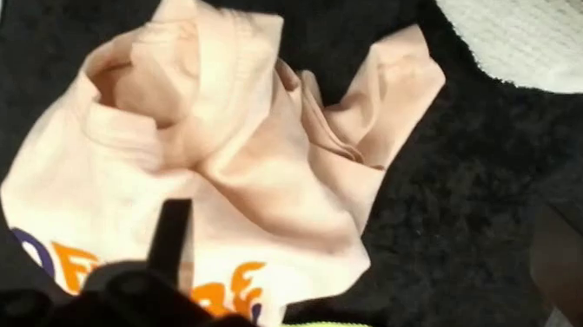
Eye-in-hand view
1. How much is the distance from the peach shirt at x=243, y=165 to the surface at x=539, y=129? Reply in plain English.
The 3D distance between the peach shirt at x=243, y=165 and the surface at x=539, y=129 comes to 17.1 cm.
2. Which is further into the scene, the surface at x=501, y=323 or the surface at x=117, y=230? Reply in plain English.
When the surface at x=501, y=323 and the surface at x=117, y=230 are compared by camera distance, the farther is the surface at x=501, y=323.
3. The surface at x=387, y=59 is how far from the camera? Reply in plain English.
The distance from the camera to the surface at x=387, y=59 is 32.9 cm.
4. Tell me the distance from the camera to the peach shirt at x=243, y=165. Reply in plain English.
The camera sees the peach shirt at x=243, y=165 at a depth of 29.5 cm.
